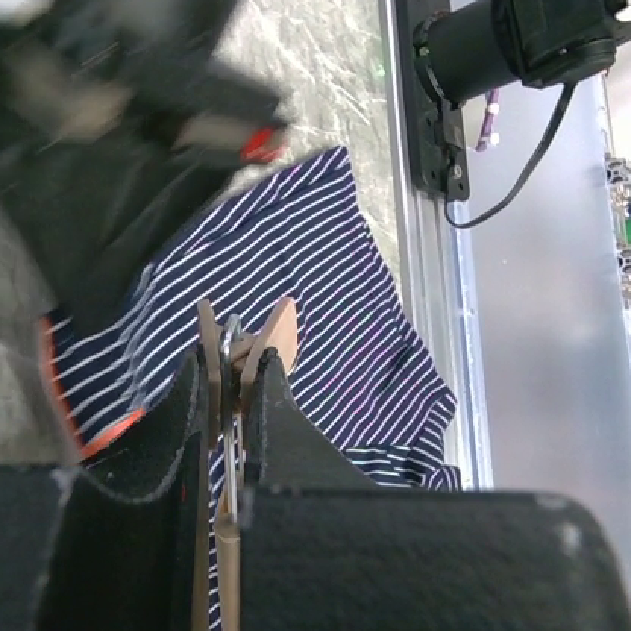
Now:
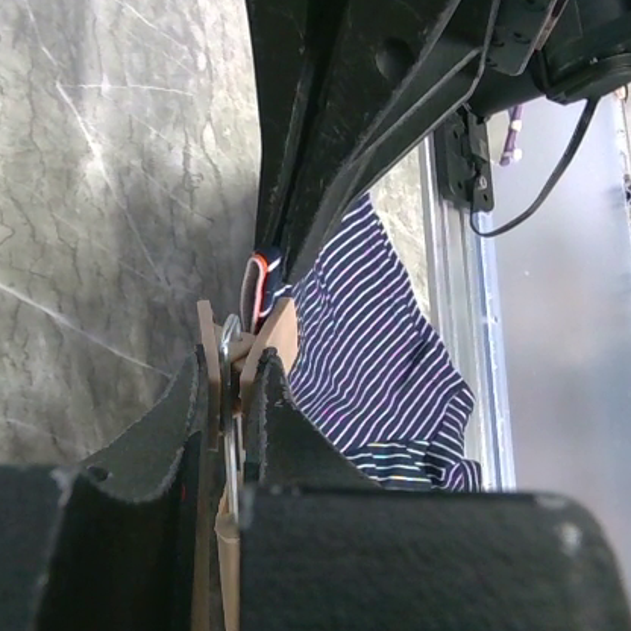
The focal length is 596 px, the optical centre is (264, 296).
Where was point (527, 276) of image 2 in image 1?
[504, 265]
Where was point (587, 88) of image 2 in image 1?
[564, 75]
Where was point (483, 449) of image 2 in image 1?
[459, 448]
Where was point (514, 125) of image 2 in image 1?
[491, 108]
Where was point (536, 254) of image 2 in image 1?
[514, 241]
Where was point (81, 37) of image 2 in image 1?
hidden
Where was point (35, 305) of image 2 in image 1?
out of view
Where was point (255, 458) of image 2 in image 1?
on the gripper
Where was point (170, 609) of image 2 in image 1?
on the gripper
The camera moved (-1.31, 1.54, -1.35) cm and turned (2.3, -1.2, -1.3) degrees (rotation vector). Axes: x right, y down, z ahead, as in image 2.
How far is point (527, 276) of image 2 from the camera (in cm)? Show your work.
Match in image 1: (504, 265)
Lens distortion: small
Corrected for the turn = (504, 265) rotated by (-2.3, 1.2, 1.3) degrees = (519, 294)
Parallax in y = 294 - 276 = 18 px
Pixels from centre = 294 - 296 = -2 px
Depth = (focal length * move down - pixels from centre * move ahead) / parallax = (596 * 1.54 - (-2) * (-1.35)) / 18 = (917.84 - 2.7) / 18 = 915.14 / 18 = 50.8 cm
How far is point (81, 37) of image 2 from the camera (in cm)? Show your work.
Match in image 1: hidden, so can't triangulate
Depth ≈ 24.6 cm
